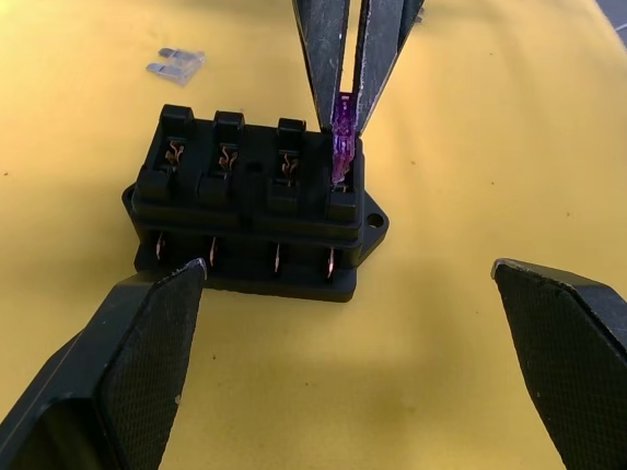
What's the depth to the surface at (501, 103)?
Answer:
about 192mm
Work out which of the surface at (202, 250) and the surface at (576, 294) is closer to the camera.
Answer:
the surface at (576, 294)
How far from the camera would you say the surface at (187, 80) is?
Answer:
about 175mm
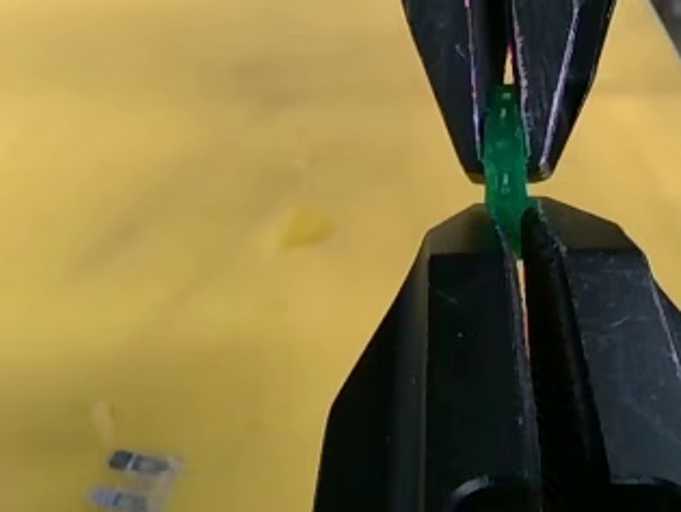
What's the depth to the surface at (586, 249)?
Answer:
about 76mm
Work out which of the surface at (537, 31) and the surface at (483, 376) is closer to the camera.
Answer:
the surface at (483, 376)
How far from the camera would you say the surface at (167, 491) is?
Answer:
about 224mm
